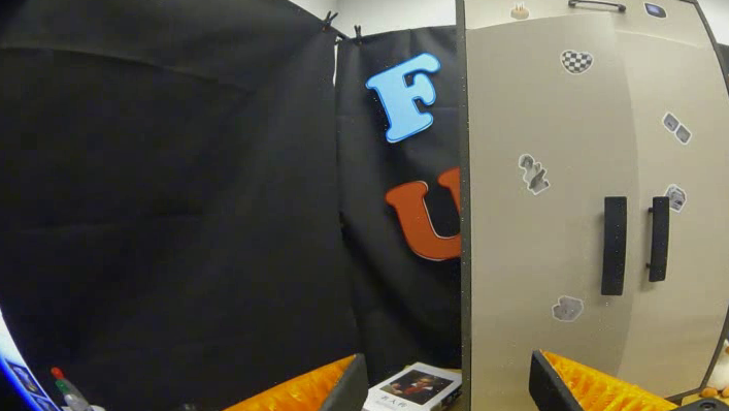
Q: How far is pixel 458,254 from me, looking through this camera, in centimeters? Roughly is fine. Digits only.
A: 104
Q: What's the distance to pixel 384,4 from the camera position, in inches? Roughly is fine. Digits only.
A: 56
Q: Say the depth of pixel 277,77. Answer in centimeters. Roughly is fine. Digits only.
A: 88
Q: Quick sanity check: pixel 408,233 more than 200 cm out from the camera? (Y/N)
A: N
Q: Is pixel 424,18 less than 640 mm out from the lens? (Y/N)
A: N
